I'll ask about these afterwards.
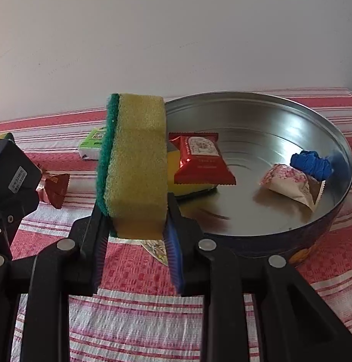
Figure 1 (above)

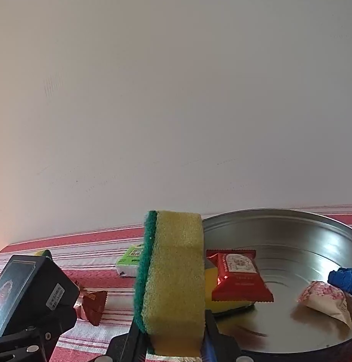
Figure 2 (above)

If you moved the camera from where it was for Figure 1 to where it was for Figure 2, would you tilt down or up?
Up.
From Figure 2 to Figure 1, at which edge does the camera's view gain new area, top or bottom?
Bottom.
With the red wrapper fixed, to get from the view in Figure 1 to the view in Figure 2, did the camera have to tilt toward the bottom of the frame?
No.
